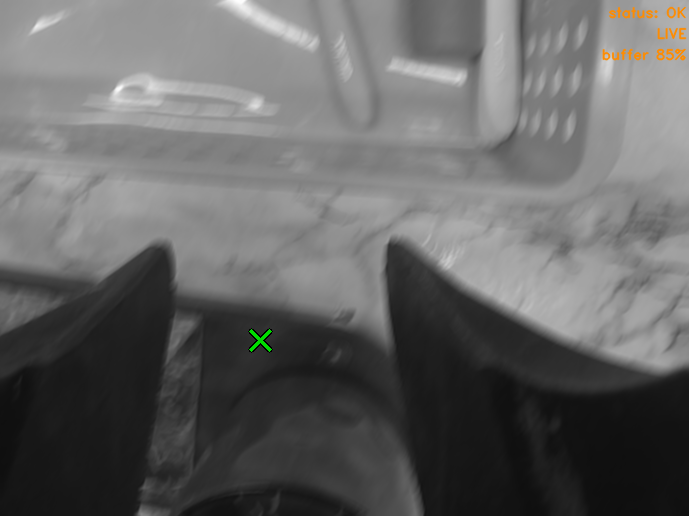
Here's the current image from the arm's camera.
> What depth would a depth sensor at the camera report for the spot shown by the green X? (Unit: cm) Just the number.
25.6
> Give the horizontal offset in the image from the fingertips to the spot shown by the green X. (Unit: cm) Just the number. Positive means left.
1.2
